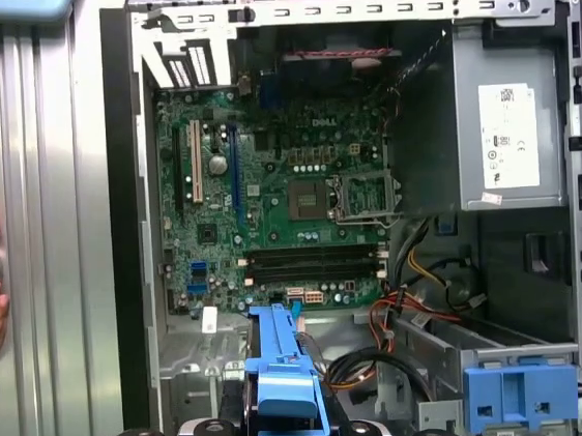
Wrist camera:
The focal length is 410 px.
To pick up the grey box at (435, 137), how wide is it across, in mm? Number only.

136

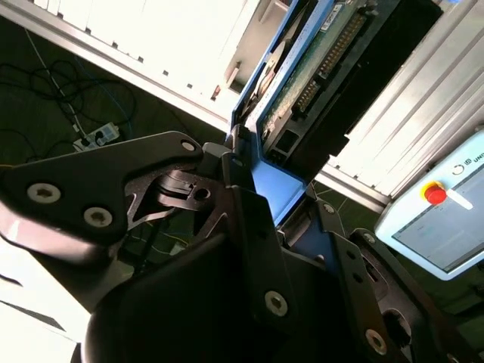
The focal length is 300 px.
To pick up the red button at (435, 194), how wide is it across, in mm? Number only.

28

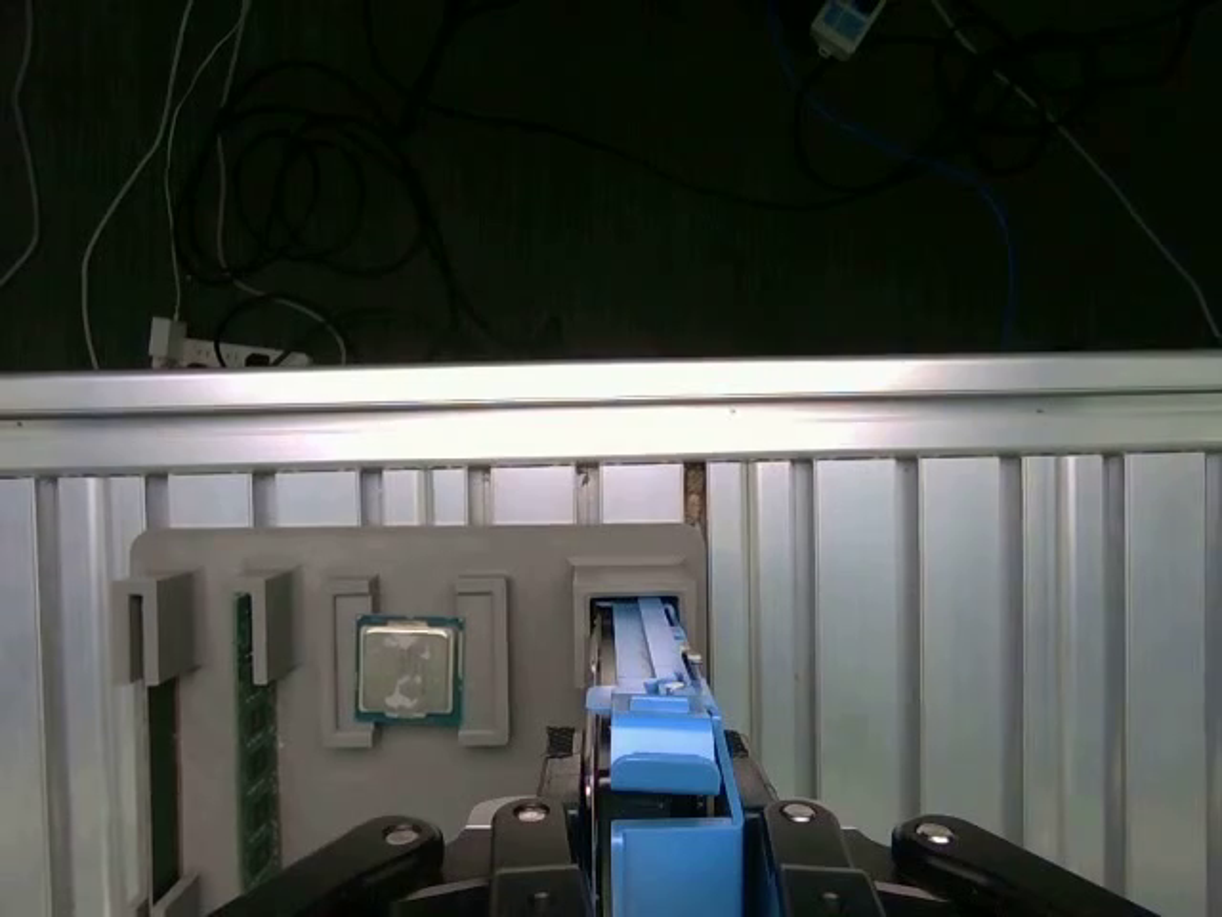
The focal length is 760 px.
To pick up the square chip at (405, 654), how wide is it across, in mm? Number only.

34

